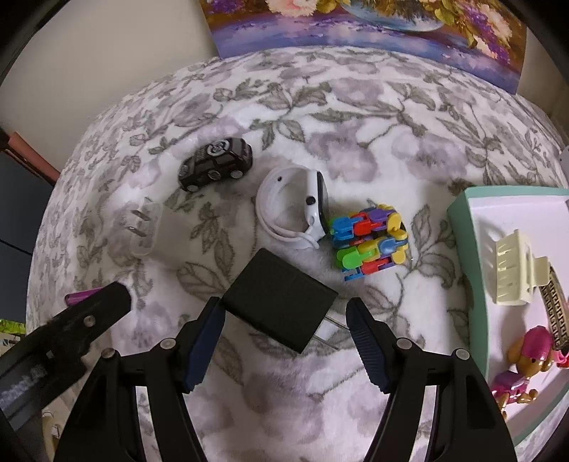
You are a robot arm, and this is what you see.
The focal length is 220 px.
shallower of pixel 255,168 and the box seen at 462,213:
the box seen at 462,213
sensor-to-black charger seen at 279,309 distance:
11.0 cm
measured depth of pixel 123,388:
5.3 cm
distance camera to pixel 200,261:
16.1 cm
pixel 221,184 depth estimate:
18.0 cm
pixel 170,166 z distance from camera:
19.9 cm
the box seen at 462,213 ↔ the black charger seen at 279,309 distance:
13.3 cm
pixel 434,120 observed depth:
15.8 cm
